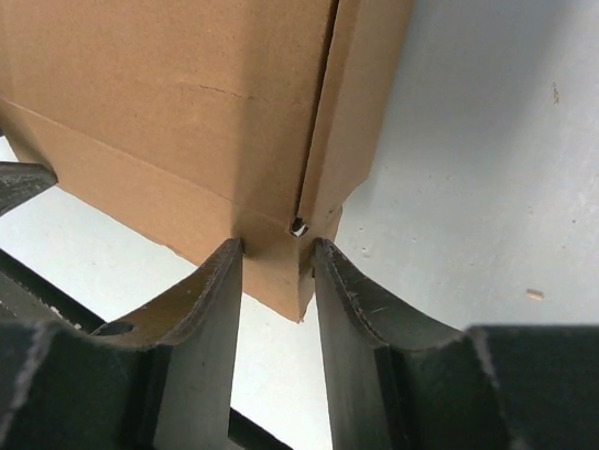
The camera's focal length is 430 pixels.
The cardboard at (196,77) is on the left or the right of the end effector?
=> Hmm, left.
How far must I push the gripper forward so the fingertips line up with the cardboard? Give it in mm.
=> 31 millimeters forward.
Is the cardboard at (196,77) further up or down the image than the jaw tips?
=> The cardboard at (196,77) is further up in the image.
